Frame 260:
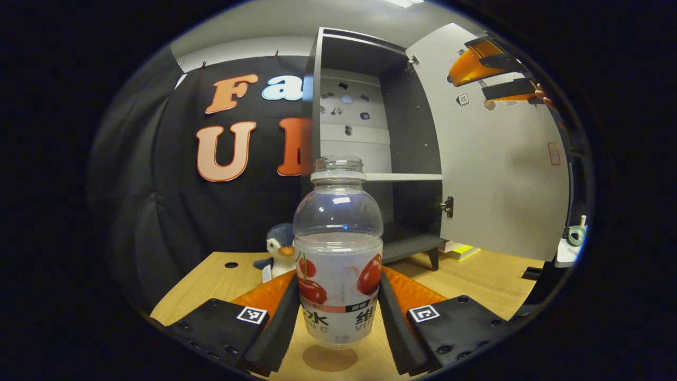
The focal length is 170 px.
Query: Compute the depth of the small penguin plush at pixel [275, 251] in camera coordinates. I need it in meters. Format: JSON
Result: {"value_m": 0.360}
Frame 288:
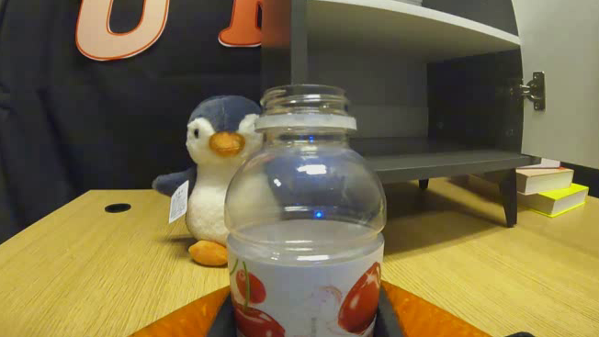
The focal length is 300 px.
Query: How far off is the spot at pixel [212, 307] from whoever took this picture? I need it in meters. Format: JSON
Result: {"value_m": 0.116}
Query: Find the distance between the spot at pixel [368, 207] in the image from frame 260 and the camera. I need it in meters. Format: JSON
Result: {"value_m": 0.109}
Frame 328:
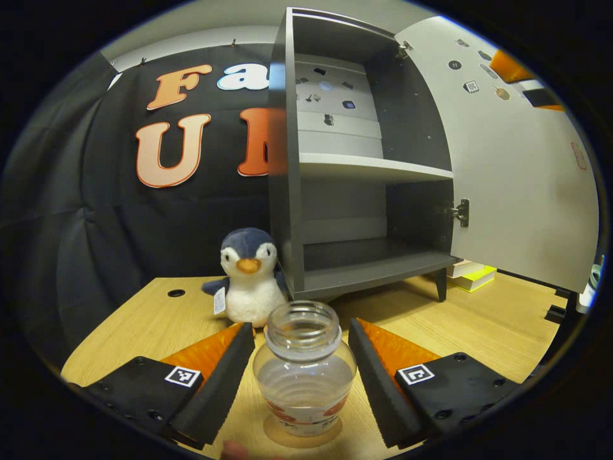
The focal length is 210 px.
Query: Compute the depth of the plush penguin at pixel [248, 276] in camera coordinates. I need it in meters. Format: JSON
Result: {"value_m": 0.342}
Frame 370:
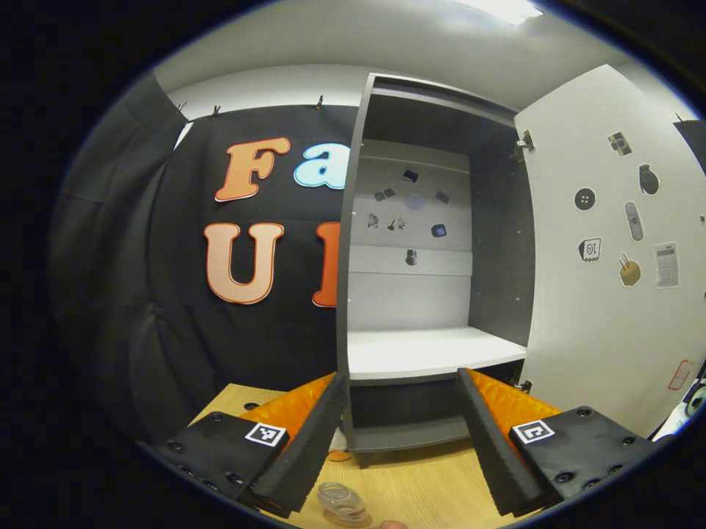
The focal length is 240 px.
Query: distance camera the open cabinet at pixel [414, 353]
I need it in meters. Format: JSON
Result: {"value_m": 0.405}
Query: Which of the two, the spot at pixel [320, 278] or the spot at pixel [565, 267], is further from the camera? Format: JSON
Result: {"value": "spot at pixel [320, 278]"}
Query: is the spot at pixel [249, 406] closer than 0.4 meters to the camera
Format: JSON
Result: {"value": false}
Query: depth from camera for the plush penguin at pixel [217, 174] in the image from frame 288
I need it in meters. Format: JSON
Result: {"value_m": 0.351}
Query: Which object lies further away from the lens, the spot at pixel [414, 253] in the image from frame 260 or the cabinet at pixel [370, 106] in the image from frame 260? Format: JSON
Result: {"value": "cabinet at pixel [370, 106] in the image from frame 260"}
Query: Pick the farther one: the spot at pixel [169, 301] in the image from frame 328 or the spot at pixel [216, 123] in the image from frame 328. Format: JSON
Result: {"value": "spot at pixel [216, 123] in the image from frame 328"}
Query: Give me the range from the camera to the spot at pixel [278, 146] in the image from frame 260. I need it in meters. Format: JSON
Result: {"value_m": 0.718}
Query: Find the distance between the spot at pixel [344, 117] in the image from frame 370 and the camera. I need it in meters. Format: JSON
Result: {"value_m": 0.877}
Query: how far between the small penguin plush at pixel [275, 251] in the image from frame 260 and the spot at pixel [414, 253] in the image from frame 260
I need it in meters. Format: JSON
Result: {"value_m": 0.340}
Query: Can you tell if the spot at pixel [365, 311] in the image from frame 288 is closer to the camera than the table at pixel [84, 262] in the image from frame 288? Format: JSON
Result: {"value": true}
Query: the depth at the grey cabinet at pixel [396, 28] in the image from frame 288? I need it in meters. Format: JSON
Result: {"value_m": 0.330}
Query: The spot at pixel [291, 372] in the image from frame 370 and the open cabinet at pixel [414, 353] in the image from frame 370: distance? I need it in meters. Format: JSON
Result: {"value_m": 0.571}
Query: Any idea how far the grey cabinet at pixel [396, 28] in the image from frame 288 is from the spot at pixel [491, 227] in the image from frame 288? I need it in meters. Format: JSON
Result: {"value_m": 0.383}
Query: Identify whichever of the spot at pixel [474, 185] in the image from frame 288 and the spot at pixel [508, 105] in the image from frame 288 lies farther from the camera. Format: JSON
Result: {"value": "spot at pixel [474, 185] in the image from frame 288"}
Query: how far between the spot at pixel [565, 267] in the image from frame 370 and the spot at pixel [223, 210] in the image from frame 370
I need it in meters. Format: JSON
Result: {"value_m": 1.047}
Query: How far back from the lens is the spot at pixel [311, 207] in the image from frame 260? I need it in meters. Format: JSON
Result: {"value_m": 0.107}
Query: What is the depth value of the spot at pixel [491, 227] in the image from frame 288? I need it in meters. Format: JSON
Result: {"value_m": 0.405}
